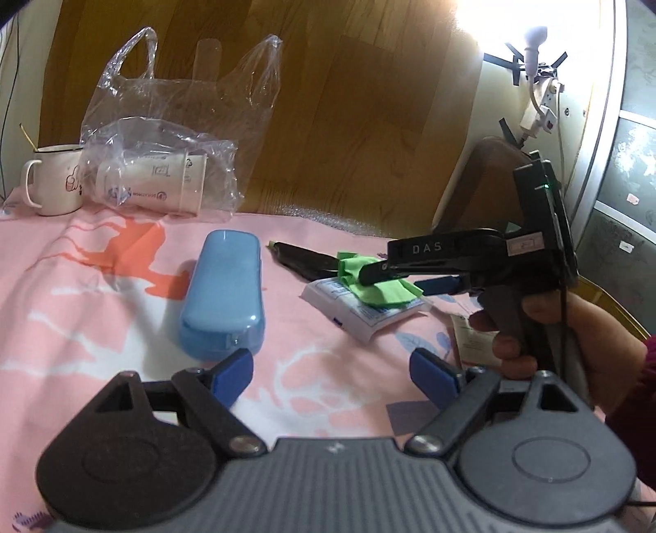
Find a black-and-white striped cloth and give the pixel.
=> I don't see any black-and-white striped cloth in this image.
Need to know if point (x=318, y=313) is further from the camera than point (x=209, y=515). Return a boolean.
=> true
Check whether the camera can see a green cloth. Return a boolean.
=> true
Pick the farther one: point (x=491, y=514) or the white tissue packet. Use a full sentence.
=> Of the pair point (x=491, y=514) and the white tissue packet, the one farther out is the white tissue packet.
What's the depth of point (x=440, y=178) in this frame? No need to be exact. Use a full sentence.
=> From the viewpoint of this photo, point (x=440, y=178) is 528 mm away.
